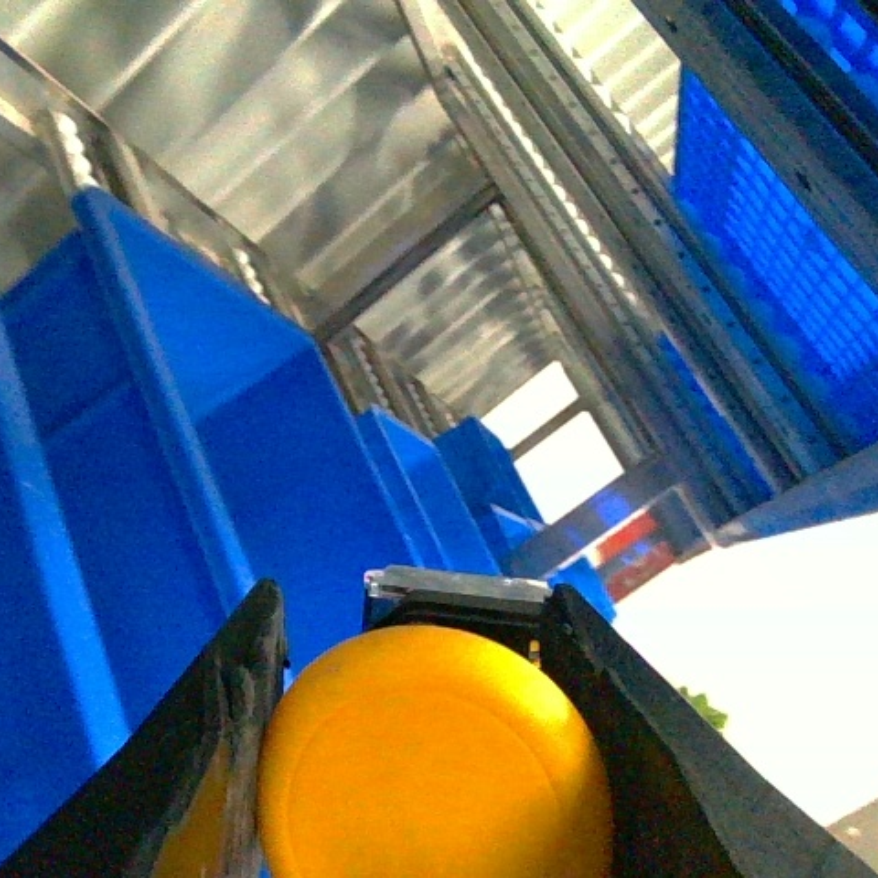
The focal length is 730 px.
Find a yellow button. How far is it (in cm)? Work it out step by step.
Pixel: (427, 754)
Edges: (262, 751), (597, 751)
Span in pixels = 597 - 262 = 335 px
Physical span ~ 3.5 cm
Distance = focal length * physical span / span in pixels = 730 * 3.5 / 335 = 7.6 cm
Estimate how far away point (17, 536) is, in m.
0.253
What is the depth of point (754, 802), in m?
0.063
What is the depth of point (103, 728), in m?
0.229
